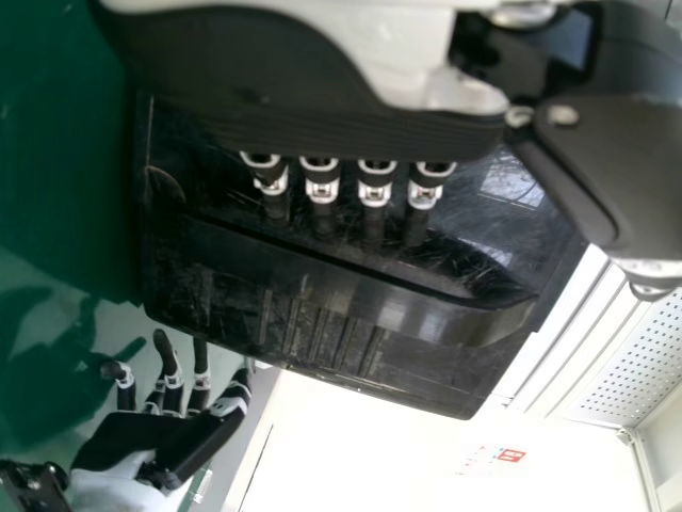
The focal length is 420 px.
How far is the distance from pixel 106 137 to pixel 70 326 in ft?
0.321

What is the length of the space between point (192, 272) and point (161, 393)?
95 mm

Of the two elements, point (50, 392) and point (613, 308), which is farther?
point (613, 308)

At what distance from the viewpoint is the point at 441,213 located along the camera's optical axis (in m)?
0.181

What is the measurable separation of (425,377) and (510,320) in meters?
0.068

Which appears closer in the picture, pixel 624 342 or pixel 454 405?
pixel 454 405

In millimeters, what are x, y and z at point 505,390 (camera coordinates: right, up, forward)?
(270, -255, 676)

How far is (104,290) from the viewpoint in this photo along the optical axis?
0.682 feet

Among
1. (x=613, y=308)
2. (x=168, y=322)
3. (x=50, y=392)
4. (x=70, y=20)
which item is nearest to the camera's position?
(x=70, y=20)

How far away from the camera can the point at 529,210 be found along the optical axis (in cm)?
17.2

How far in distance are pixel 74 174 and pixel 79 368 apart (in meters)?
0.112

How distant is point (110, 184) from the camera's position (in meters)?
0.187

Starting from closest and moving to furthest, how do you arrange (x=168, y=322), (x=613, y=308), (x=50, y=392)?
(x=50, y=392) < (x=168, y=322) < (x=613, y=308)

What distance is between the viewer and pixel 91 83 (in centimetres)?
15.1

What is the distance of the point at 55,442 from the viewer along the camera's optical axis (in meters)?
0.187

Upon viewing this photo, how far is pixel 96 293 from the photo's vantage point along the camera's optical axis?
20.1 centimetres

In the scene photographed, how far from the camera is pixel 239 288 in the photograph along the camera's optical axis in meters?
0.219

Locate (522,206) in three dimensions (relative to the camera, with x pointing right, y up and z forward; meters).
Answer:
(0.074, 0.016, 0.172)

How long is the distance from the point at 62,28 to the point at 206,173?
0.089 metres

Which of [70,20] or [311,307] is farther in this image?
[311,307]

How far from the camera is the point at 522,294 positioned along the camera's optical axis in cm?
18.6

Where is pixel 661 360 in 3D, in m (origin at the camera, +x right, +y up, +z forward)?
(0.538, -0.202, 0.591)

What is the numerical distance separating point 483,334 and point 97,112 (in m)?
0.199
